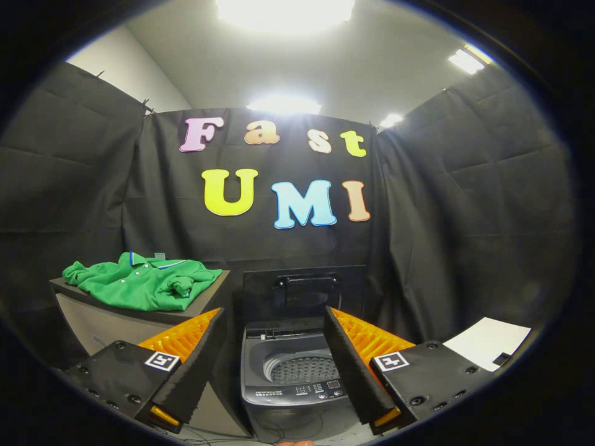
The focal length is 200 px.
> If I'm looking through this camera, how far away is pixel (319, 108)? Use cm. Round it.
259
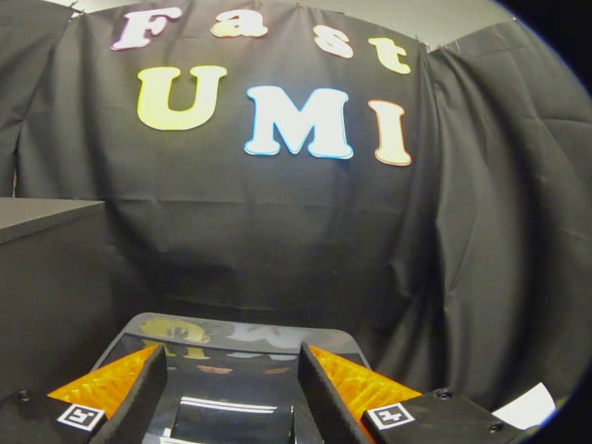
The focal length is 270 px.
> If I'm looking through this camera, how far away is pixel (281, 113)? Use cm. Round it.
88
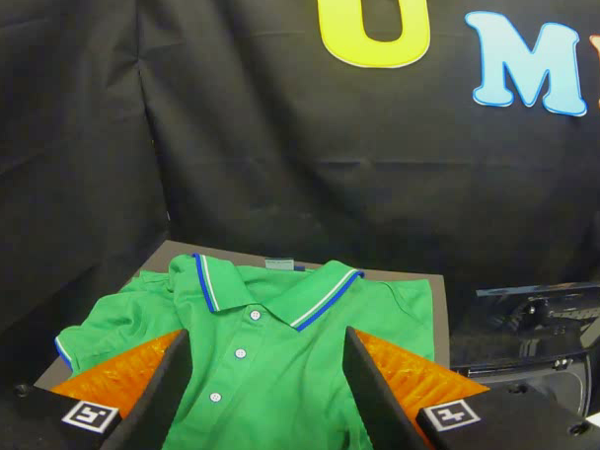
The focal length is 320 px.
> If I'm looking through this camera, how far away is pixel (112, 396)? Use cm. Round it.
8
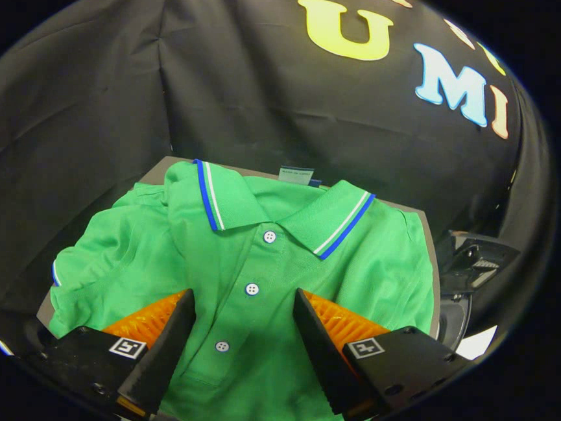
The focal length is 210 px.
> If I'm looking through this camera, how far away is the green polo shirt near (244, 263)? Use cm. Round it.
16
